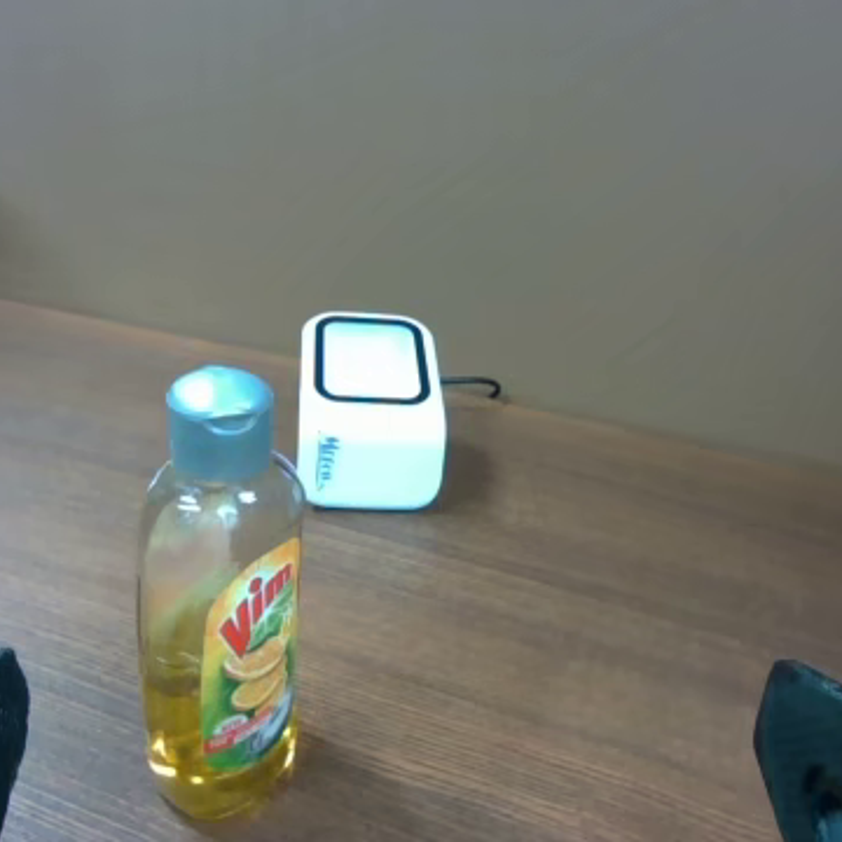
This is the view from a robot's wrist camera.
the bottle at pixel (225, 501) separation from fingertips: 14.4cm
left or right from the gripper to the white barcode scanner: Left
forward distance from the jaw tips along the gripper's pointing direction to the white barcode scanner: 33.4cm
